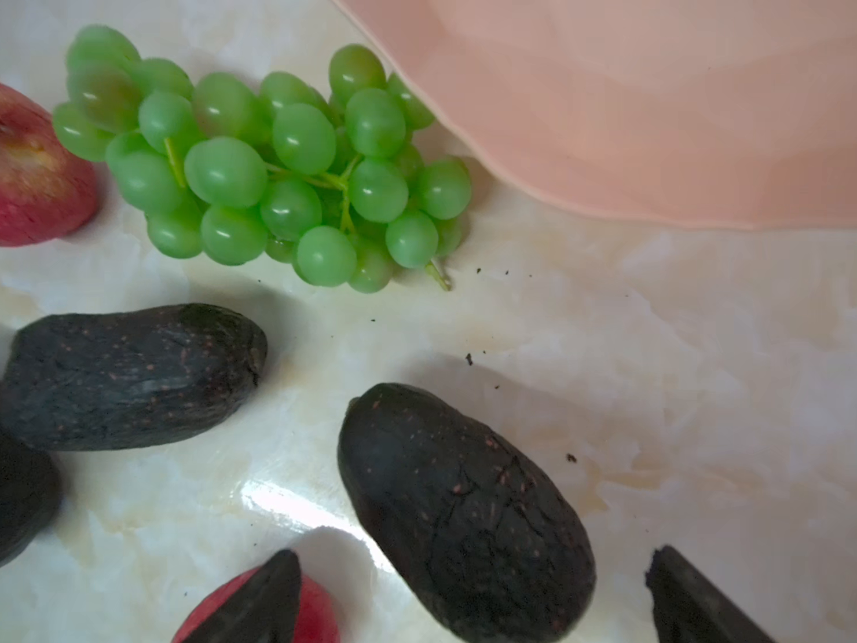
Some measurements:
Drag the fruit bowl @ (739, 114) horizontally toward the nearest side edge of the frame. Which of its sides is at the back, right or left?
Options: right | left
left
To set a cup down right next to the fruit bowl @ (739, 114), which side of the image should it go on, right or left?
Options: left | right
right
